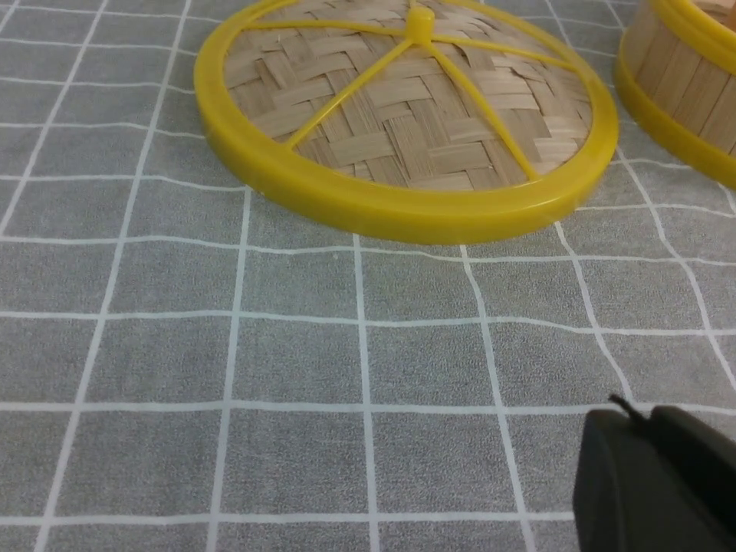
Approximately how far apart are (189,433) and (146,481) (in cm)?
2.0

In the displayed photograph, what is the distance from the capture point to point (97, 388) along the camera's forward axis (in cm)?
23.5

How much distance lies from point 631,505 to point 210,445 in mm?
166

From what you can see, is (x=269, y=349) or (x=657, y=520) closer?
(x=657, y=520)

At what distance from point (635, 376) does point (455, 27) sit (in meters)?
0.21

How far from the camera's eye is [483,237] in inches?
12.12

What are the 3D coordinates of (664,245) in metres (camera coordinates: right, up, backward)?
(0.138, 0.014, -0.324)

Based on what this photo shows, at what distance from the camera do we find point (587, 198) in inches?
13.47

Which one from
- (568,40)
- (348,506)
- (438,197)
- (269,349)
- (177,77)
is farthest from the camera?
(568,40)

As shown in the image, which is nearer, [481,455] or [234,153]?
[481,455]

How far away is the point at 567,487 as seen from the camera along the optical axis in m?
0.23

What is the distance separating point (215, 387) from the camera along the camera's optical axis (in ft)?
0.79

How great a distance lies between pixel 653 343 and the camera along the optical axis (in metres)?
0.28

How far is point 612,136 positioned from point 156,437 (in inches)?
10.43

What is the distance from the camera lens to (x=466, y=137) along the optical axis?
321mm

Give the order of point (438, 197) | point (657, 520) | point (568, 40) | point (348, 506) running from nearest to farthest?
point (657, 520), point (348, 506), point (438, 197), point (568, 40)

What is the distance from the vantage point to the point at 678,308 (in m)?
0.29

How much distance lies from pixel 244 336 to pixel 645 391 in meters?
0.15

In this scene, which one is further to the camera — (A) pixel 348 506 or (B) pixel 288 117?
(B) pixel 288 117

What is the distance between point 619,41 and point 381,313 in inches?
10.71

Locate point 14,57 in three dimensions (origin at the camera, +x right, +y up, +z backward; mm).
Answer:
(-187, 115, -369)

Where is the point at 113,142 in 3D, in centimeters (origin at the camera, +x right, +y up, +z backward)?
(-12.0, 6.3, -32.8)

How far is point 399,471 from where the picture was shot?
226 mm
